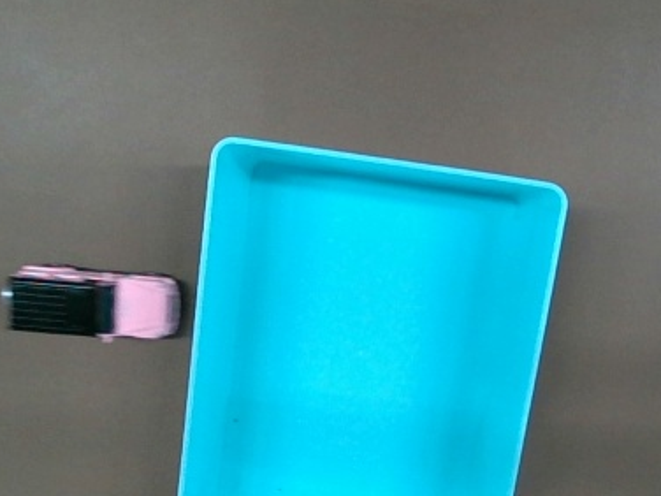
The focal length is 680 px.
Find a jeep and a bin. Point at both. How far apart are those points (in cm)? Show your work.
Jeep: pixel (92, 305), depth ≈ 50.0 cm
Bin: pixel (384, 169), depth ≈ 49.1 cm
Offset in the image plane ≈ 23.6 cm
Depth offset = 50.0 − 49.1 = 0.9 cm
Distance = √(offset in the image plane² + depth offset²) = √(23.6² + 0.9²) = 23.6 cm
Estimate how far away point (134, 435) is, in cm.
57.7
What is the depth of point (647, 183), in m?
0.542
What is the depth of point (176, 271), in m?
0.556
